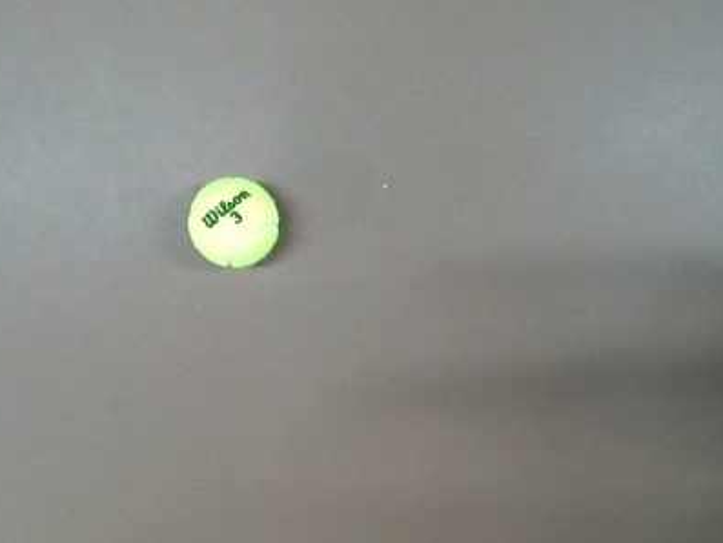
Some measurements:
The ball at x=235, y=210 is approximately 6.8 centimetres in width.
